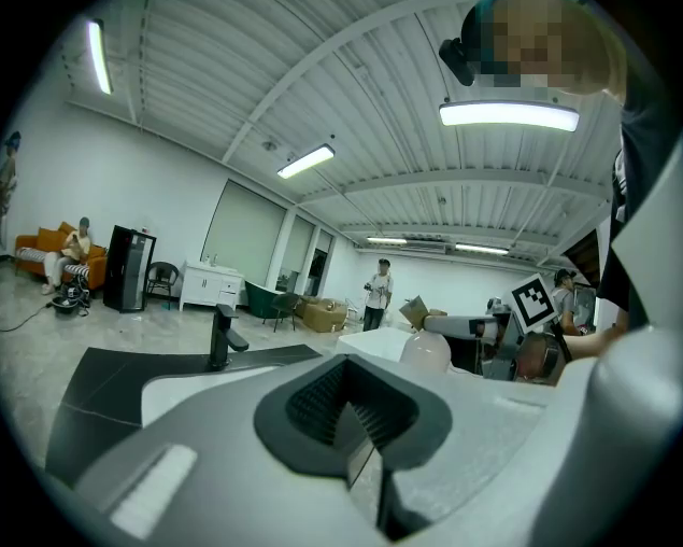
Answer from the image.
**Question:** Report the depth value at the point at [425, 349]. (in meters)
**Answer:** 0.21

**Question:** Is the camera more than 5.9 m away from pixel [400, 275]? Write 1 for yes and 0 for no.
**Answer:** 0

**Question:** Need depth of pixel [413, 135] from the camera. (in meters)
**Answer:** 1.35

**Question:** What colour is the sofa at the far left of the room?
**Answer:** The sofa is orange.

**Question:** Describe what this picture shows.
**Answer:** A wide-angle view looks past a gripper into a large white room with several people, furniture along the walls and long lights on a ribbed ceiling.

**Question:** depth from camera for pixel [447, 234]
(in meters)
**Answer:** 2.97

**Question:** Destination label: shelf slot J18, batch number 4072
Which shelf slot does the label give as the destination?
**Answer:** The label gives shelf slot J18.

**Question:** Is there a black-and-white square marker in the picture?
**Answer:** Yes, there is a black-and-white square marker on the right side.

